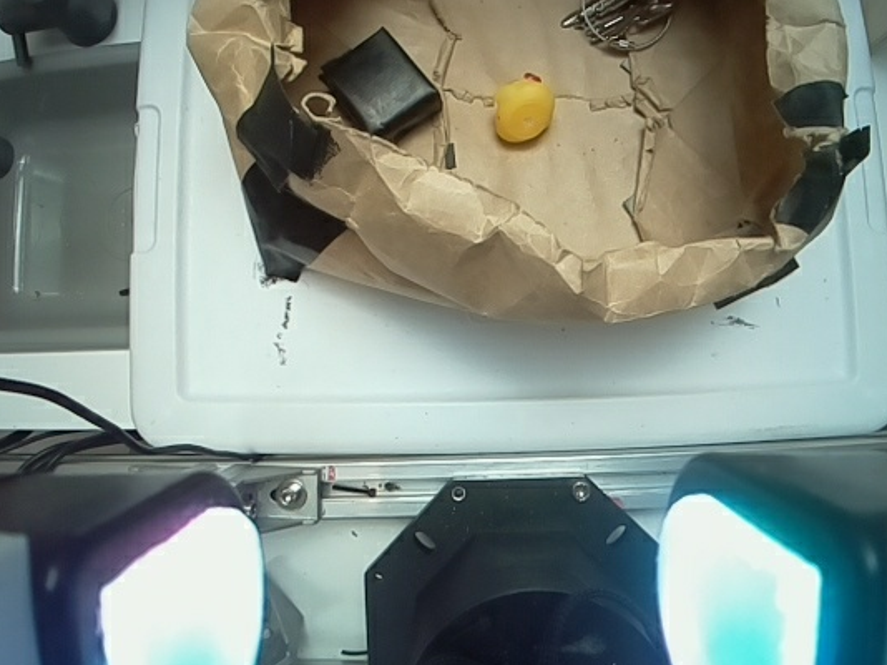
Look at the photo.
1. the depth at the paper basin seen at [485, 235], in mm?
approx. 179 mm
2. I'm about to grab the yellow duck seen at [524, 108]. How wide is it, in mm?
approx. 30 mm
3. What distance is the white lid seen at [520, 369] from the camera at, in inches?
approx. 11.2 in
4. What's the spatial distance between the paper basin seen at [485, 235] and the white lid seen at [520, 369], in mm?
approx. 121 mm
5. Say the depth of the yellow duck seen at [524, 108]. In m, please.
approx. 0.275 m
